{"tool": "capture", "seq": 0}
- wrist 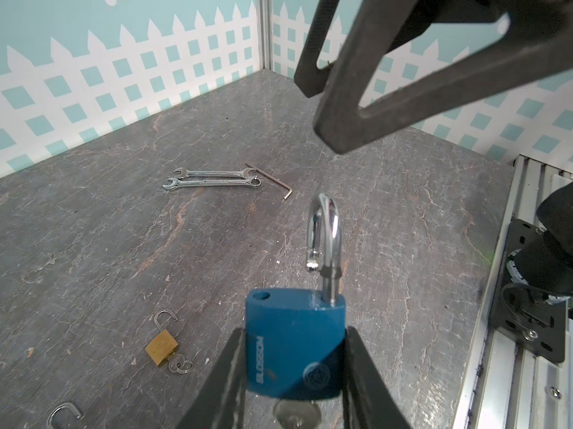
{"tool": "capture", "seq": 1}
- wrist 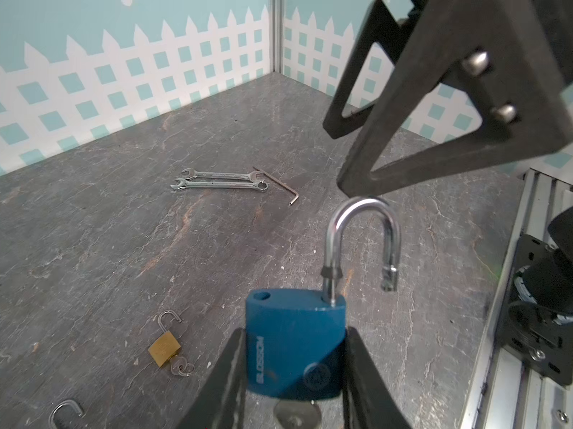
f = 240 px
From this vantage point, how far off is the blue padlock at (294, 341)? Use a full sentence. The blue padlock at (294, 341) has a depth from the camera of 8.6 centimetres.
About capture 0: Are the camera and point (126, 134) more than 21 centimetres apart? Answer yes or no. yes
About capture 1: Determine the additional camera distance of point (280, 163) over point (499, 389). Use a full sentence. The depth offset of point (280, 163) relative to point (499, 389) is 22.1 centimetres.
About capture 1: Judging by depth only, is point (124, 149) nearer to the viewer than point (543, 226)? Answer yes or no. no
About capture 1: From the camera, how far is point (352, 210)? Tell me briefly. Looking through the camera, point (352, 210) is about 9.5 centimetres away.
